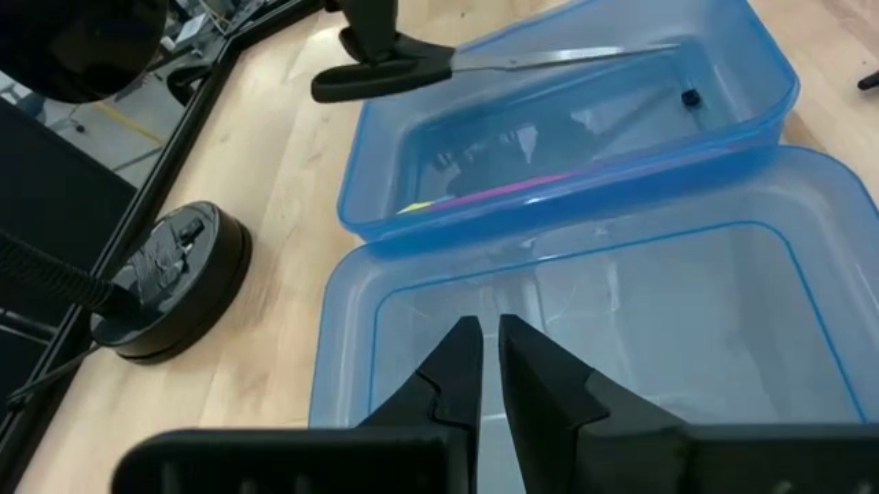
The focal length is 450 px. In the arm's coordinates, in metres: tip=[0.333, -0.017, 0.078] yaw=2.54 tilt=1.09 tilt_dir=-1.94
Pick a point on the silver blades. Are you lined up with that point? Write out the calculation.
Silver blades: pixel (591, 58)
Where the gripper would land if lowered vertically: (561, 439)
Gap right in the image ≈ 0.059 m
Gap up in the image ≈ 0.214 m
Image right, in the arm's axes = (cos(yaw), sin(yaw)) = (cos(2.54), sin(2.54)) = (-0.824, 0.566)
Image up, in the arm's axes = (-sin(yaw), cos(yaw)) = (-0.566, -0.824)
Move = gap right * image right + gap up * image up = 0.059 * (-0.824, 0.566) + 0.214 * (-0.566, -0.824) = (-0.170, -0.143) m
New position = tip + move = (0.333, -0.017) + (-0.170, -0.143) = (0.163, -0.160) m
Length of the move = sqrt((-0.170)^2 + (-0.143)^2) = 0.222 m
Lined up (within 0.02 m)? 0.222 >= 0.02, so no
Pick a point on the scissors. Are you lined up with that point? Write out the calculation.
Scissors: pixel (551, 58)
Where the gripper would land if lowered vertically: (561, 439)
Gap right in the image ≈ 0.036 m, ignoring height (the point only appears left of the landing spot because of the viewpoint)
Gap up in the image ≈ 0.215 m
Image right, in the arm's axes = (cos(yaw), sin(yaw)) = (cos(2.54), sin(2.54)) = (-0.824, 0.566)
Image up, in the arm's axes = (-sin(yaw), cos(yaw)) = (-0.566, -0.824)
Move = gap right * image right + gap up * image up = 0.036 * (-0.824, 0.566) + 0.215 * (-0.566, -0.824) = (-0.151, -0.157) m
New position = tip + move = (0.333, -0.017) + (-0.151, -0.157) = (0.182, -0.174) m
Length of the move = sqrt((-0.151)^2 + (-0.157)^2) = 0.218 m
Lined up (within 0.02 m)? 0.218 >= 0.02, so no
